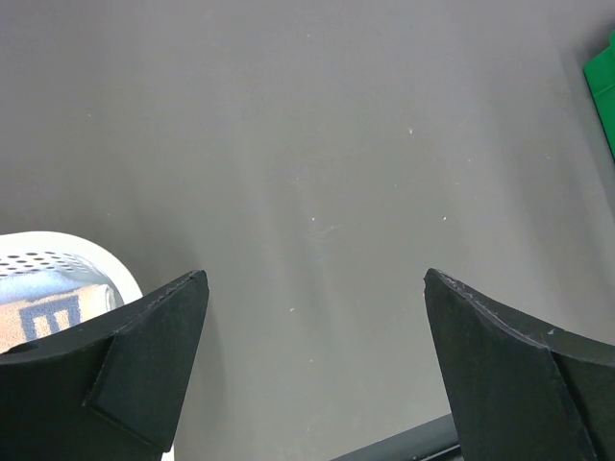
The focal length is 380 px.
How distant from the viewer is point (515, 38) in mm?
484

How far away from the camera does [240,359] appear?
34.7 cm

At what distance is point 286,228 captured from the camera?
14.87 inches

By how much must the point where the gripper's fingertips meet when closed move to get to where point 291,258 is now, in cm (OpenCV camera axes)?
(-2.2, 0.8, 22.4)

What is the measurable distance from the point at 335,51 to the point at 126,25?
8.76 inches

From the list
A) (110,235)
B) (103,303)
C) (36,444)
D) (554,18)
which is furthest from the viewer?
(554,18)

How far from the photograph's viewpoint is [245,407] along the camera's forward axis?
1.116 ft

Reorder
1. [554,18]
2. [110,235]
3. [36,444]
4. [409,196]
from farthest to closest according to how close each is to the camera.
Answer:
[554,18]
[409,196]
[110,235]
[36,444]

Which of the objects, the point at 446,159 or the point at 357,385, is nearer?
the point at 357,385

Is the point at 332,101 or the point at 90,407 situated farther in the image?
the point at 332,101

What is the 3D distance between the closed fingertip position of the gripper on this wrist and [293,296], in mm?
223

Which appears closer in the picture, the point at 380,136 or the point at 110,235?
the point at 110,235

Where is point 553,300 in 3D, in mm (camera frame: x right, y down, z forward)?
(275, 79, 425)

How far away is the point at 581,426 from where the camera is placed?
6.2 centimetres

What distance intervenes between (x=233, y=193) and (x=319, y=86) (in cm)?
15.5

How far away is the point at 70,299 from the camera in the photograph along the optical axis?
271 mm

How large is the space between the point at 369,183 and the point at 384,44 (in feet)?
0.575

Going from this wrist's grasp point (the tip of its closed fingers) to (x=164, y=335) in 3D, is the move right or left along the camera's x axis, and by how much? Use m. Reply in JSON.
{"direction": "left", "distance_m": 0.044}

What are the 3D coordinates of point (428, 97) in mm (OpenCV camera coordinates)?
(136, -157, 440)

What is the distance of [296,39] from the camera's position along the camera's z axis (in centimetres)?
41.8

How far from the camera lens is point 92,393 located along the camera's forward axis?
74mm

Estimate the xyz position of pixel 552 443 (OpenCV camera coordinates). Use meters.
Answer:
(0.045, 0.040, 0.070)

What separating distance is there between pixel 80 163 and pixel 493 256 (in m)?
0.437

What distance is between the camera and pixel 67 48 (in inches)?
14.39

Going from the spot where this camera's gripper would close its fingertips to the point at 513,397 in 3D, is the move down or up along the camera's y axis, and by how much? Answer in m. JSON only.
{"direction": "down", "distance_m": 0.018}

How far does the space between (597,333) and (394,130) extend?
331mm

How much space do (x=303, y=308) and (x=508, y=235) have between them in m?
0.252
